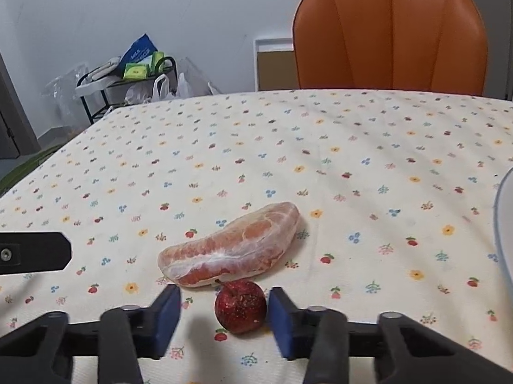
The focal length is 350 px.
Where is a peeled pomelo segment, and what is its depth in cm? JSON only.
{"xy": [235, 246], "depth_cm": 18.5}
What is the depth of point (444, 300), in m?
0.145
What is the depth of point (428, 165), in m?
0.233
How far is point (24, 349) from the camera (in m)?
0.072
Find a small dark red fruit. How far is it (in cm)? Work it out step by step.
Position in the image: (241, 306)
Opposite edges: (236, 280), (245, 334)
Span in the image = √((245 - 236)² + (334 - 280)²) = 55 px
Real span ≈ 2.7 cm
Distance = focal length · real span / span in the image = 350 · 2.7 / 55 = 17.2 cm
